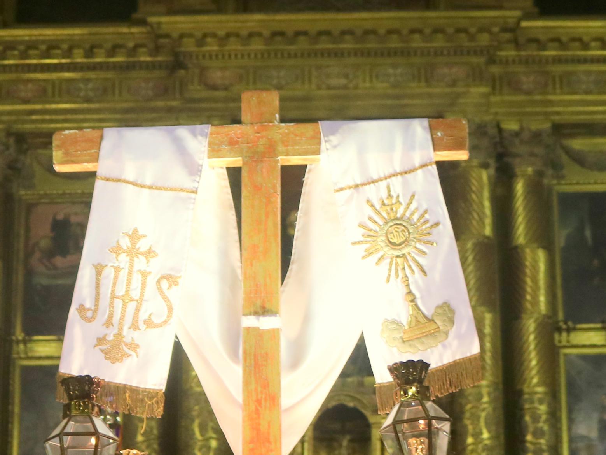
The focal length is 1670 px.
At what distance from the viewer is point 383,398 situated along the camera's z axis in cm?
755

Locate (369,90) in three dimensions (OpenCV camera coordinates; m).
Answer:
(0.63, -1.29, 15.81)

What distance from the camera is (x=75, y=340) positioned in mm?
8230

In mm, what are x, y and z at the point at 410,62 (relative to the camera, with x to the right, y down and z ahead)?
(1020, -1564, 15879)

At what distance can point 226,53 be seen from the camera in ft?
52.3

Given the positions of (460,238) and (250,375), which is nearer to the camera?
(250,375)

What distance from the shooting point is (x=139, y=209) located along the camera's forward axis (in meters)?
8.35

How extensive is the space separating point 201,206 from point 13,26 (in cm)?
858

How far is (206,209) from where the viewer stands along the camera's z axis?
8359 mm

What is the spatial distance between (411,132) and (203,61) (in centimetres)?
785

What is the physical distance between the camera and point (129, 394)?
8170 millimetres

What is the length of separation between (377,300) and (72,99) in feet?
28.0

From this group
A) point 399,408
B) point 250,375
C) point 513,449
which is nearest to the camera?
point 399,408

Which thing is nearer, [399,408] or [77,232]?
[399,408]

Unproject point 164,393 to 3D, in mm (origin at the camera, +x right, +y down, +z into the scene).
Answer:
(-760, 913, 9356)

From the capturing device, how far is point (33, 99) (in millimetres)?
16244

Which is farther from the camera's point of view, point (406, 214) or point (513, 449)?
point (513, 449)

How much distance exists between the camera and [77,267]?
598 inches

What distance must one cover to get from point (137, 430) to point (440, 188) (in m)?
6.84

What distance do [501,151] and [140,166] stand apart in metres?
7.95

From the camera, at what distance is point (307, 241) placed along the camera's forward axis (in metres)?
8.42

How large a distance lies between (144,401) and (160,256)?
72cm

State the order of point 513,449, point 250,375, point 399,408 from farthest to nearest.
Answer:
1. point 513,449
2. point 250,375
3. point 399,408
